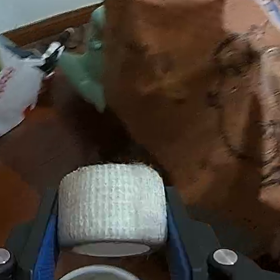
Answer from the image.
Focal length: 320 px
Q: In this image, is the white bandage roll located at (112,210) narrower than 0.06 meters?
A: Yes.
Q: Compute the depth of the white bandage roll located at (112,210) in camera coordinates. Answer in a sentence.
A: It's about 0.091 meters away.
